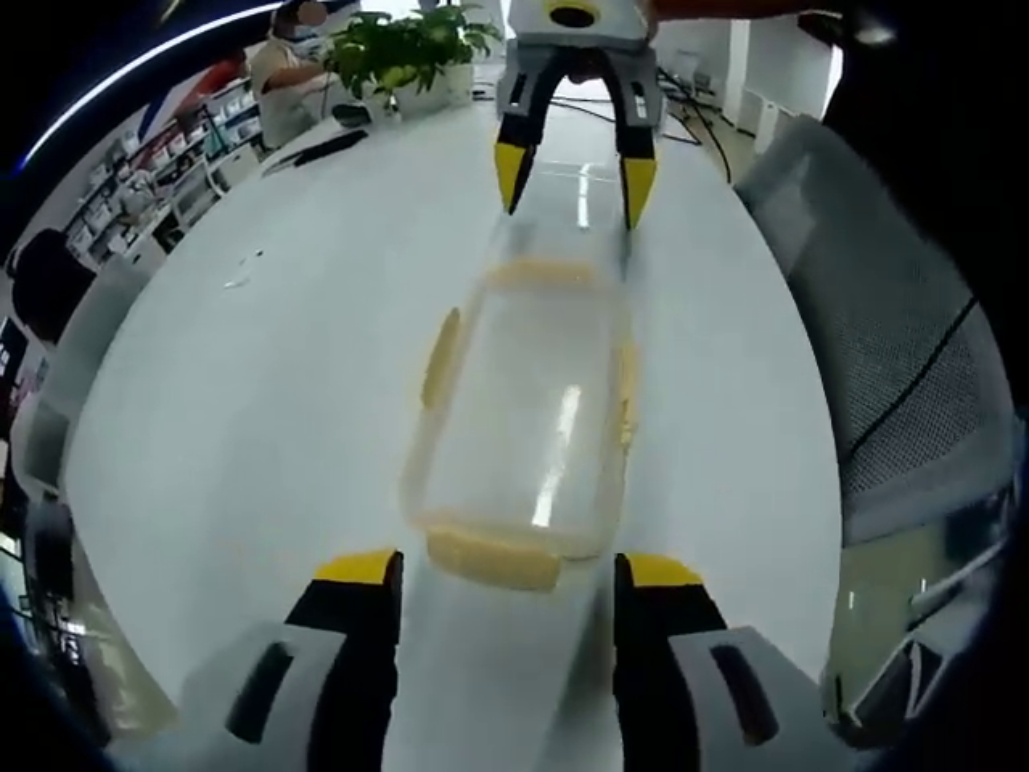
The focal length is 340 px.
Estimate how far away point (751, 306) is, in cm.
21.4
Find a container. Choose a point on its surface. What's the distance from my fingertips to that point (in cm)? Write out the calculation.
Where the fingertips would meet: pixel (504, 529), depth ≈ 12.4 cm
Container: pixel (512, 481), depth ≈ 16.9 cm
Ahead = object depth − fingertip depth = 16.9 − 12.4 = 4.5 cm
Right of the fingertips ≈ 0.3 cm
Down from the fingertips ≈ -0.8 cm
Distance = √(ahead² + right² + down²) = √(4.5² + 0.3² + (-0.8)²) = 4.6 cm
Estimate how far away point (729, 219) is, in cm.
27.4
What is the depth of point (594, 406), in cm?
18.5
